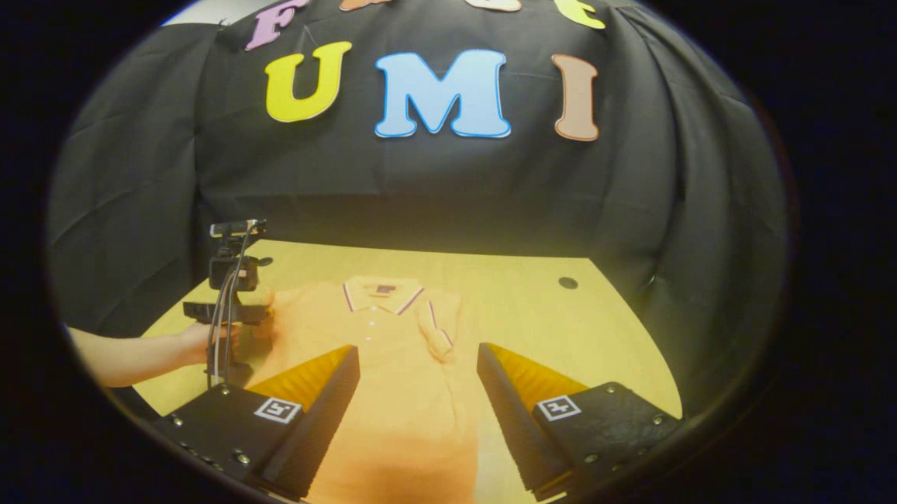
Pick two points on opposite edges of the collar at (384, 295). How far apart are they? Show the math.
True size ~ 15.5 cm
Opposite edges: (344, 293), (416, 297)
Size in pixels = sqrt((416 - 344)**2 + (297 - 293)**2) = 72 px
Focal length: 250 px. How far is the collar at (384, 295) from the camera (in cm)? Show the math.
Distance = focal length * true size / size in pixels = 250 * 15.5 / 72 = 53.8 cm
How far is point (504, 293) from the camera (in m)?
0.527
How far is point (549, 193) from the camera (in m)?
0.602
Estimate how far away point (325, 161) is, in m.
0.656
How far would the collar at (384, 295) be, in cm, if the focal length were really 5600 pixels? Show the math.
Distance = focal length * true size / size in pixels = 5600 * 15.5 / 72 = 1205.6 cm
